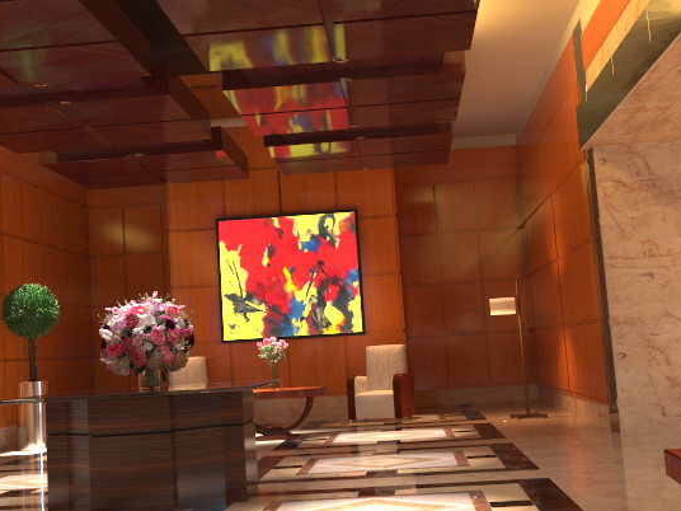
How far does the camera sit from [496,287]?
697 inches

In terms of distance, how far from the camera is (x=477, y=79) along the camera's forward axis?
1403 cm

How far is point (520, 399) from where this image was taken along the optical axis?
17600 millimetres

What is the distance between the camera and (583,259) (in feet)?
38.5

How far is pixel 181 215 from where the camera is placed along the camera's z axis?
1589 centimetres

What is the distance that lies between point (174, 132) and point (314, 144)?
1.85 meters

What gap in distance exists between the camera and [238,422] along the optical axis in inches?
291

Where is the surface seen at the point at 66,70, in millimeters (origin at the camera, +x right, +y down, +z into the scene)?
(-2198, -1483, 8919)

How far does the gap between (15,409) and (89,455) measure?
784 cm

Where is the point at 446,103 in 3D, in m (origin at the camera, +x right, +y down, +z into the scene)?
(1.05, -1.51, 11.12)

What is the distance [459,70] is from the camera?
388 inches

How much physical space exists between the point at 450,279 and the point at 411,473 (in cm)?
949

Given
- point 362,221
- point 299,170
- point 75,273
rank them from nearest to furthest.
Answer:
point 299,170
point 362,221
point 75,273

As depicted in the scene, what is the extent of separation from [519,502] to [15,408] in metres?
9.39

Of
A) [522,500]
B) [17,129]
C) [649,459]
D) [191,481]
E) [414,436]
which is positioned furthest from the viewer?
[414,436]

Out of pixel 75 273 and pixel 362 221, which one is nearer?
pixel 362 221

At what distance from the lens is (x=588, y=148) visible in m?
11.0

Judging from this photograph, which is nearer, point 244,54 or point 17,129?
point 244,54

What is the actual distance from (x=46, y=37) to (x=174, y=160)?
5.36 meters

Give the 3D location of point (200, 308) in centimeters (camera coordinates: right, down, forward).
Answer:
(-196, 73, 1576)

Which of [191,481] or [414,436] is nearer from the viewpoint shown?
[191,481]

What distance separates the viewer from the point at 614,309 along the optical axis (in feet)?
35.3

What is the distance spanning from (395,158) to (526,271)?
13.5 feet
